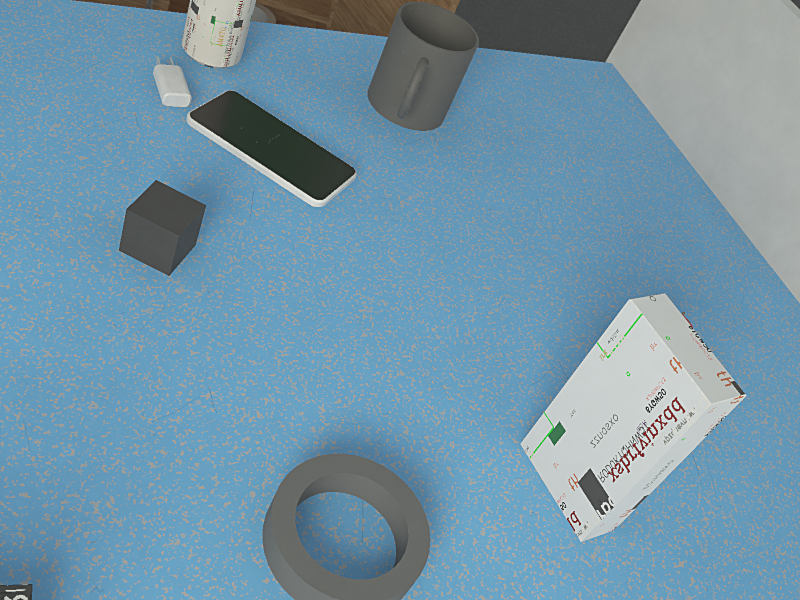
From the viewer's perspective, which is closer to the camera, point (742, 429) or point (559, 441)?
point (559, 441)

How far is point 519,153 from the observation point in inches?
39.78

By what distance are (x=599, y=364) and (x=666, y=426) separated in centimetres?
6.6

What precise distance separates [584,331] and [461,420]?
0.186 meters

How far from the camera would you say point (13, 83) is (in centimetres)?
80.4

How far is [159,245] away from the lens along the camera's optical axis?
696mm

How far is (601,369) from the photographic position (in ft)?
2.079

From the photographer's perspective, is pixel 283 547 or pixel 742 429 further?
pixel 742 429

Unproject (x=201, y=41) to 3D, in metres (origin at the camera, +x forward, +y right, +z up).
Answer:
(0.896, -0.193, 0.252)

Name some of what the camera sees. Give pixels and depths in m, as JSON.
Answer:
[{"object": "box", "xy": [629, 415], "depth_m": 0.617}]

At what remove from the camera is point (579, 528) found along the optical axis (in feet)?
2.205

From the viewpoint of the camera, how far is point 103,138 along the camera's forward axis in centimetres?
79.5

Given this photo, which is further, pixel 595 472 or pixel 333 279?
pixel 333 279

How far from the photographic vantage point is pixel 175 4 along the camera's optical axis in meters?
1.805

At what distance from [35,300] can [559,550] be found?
415 mm

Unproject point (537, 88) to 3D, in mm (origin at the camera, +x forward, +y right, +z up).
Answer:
(1127, 168, 259)

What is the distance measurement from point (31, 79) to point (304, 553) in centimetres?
50.8

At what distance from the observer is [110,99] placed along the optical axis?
2.736 feet
